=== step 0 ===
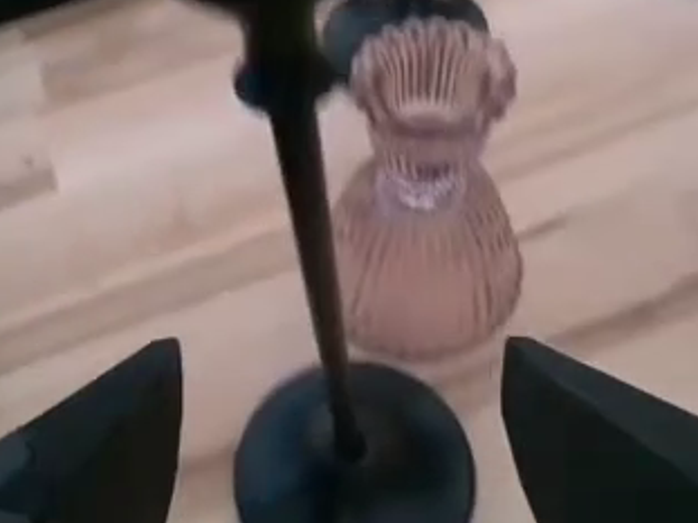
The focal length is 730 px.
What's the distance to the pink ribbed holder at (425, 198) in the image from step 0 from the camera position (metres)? The camera is 0.202 m from the pink ribbed holder at (425, 198) in the image from step 0.
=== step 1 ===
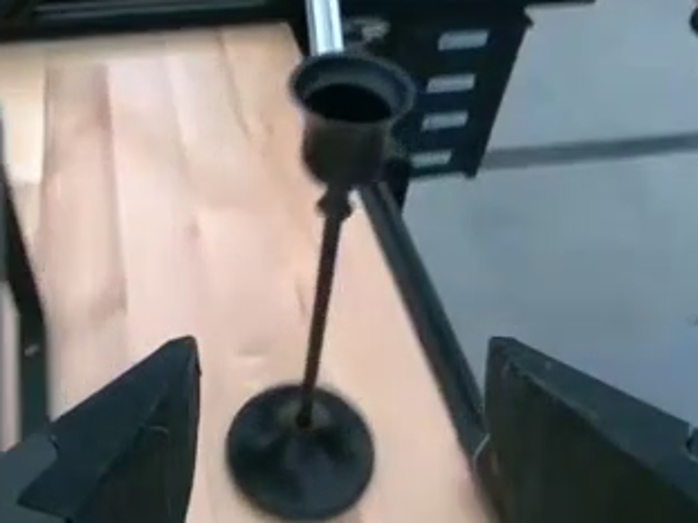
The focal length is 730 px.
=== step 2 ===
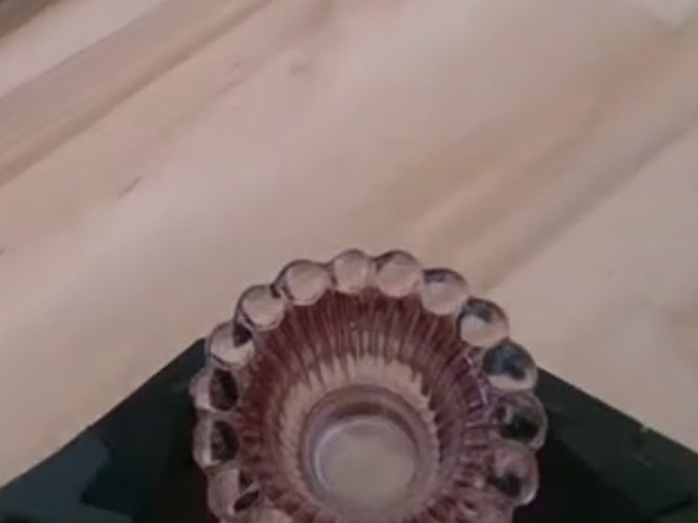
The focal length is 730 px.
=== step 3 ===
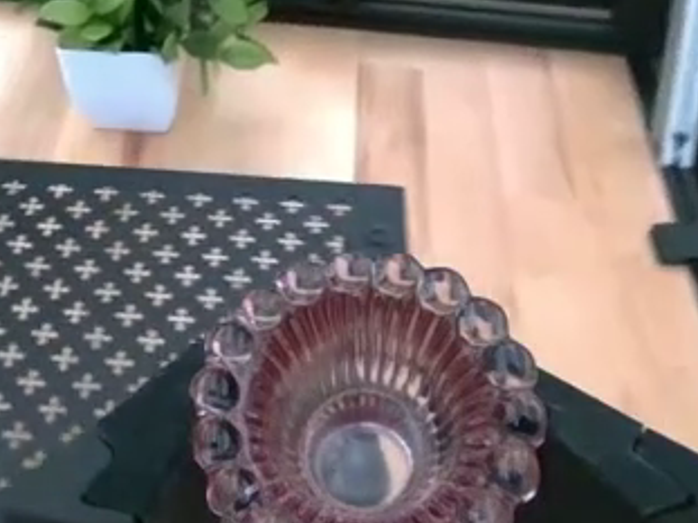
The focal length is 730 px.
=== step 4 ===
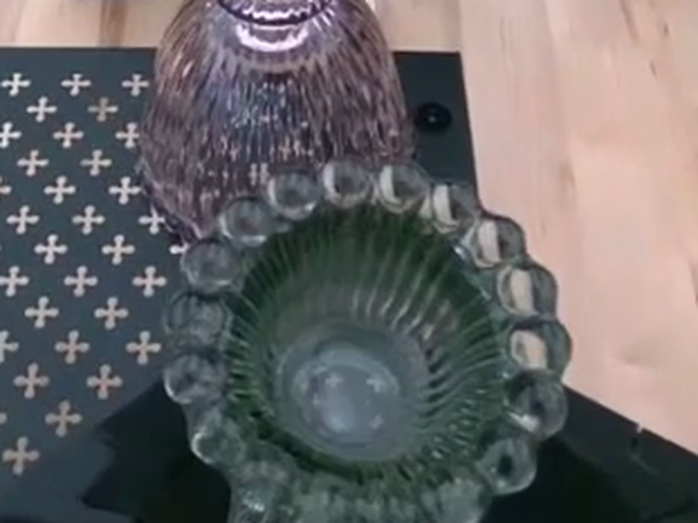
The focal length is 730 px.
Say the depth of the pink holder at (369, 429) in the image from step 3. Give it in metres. 0.091 m.
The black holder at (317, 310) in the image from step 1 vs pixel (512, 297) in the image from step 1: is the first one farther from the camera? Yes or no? No.
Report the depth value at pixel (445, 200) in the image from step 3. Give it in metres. 0.442 m or so.
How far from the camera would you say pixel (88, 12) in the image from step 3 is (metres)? Looks like 0.341 m.
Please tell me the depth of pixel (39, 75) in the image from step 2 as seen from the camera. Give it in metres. Maybe 0.212 m.
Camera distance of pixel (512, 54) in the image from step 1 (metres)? About 0.669 m from the camera.
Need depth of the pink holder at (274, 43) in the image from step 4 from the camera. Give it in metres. The depth is 0.128 m.
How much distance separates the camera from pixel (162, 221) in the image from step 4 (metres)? Looks like 0.170 m.
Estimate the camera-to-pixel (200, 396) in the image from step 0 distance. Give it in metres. About 0.225 m.
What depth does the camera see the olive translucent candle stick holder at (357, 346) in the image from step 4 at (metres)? 0.075 m.
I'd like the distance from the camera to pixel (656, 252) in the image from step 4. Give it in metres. Estimated at 0.337 m.
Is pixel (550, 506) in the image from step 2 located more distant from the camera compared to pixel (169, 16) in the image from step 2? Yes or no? No.
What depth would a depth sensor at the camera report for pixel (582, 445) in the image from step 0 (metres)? Roughly 0.086 m from the viewpoint.
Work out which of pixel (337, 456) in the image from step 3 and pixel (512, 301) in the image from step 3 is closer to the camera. Pixel (337, 456) in the image from step 3.
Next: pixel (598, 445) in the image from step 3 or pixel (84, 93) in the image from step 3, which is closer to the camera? Pretty sure it's pixel (598, 445) in the image from step 3.
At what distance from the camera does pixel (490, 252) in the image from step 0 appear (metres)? 0.222 m from the camera.
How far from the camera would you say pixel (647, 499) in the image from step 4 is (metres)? Approximately 0.064 m.
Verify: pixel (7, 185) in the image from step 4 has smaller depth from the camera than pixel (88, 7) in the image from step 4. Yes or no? Yes.
